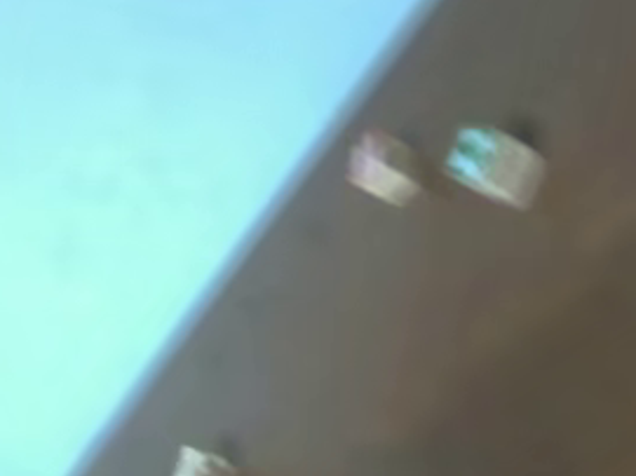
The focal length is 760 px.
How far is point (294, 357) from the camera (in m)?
0.57
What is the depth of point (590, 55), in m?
0.39
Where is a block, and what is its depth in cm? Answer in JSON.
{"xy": [494, 165], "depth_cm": 39.4}
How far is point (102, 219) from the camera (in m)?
0.83
